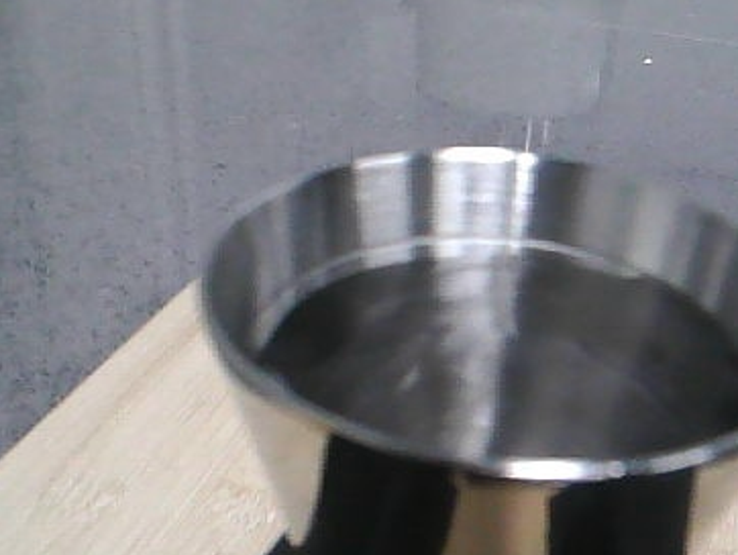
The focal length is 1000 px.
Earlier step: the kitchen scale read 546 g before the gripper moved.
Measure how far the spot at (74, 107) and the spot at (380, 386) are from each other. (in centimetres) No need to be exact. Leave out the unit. 48
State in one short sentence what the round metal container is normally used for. It is normally used for holding food or liquid.
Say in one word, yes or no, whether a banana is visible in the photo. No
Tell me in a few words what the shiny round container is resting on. A light wooden board
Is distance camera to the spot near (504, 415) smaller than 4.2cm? No
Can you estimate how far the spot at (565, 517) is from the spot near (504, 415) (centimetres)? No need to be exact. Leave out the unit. 4
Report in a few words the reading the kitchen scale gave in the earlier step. 546 g
